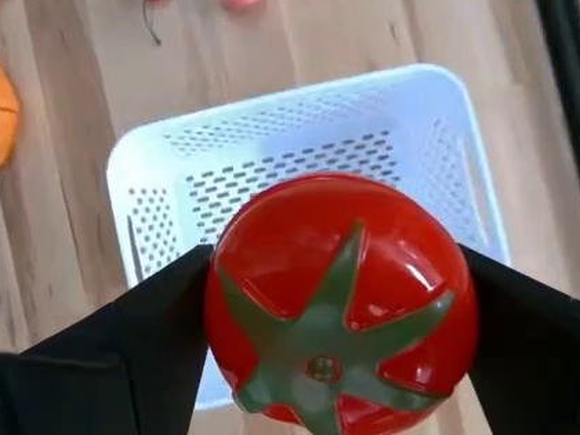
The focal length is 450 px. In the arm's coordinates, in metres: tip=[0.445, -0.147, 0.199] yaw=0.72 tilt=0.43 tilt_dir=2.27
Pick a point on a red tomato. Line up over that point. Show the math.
Red tomato: pixel (340, 304)
Going straight down, the gripper lands at: (335, 264)
Gap right in the picture ~ -0.003 m
Gap up in the picture ~ -0.004 m
Picture right, in the arm's axes = (cos(yaw), sin(yaw)) = (cos(0.72), sin(0.72)) = (0.752, 0.659)
Picture up, in the arm's axes = (-sin(yaw), cos(yaw)) = (-0.659, 0.752)
Move = gap right * picture right + gap up * picture up = -0.003 * (0.752, 0.659) + (-0.004) * (-0.659, 0.752) = (0.000, -0.005) m
Target = tip + move = (0.445, -0.147) + (0.000, -0.005) = (0.445, -0.152) m
Length of the move = sqrt(0.000**2 + (-0.005)**2) = 0.005 m
Lined up before moving (within 0.02 m)? 0.005 < 0.02, so yes
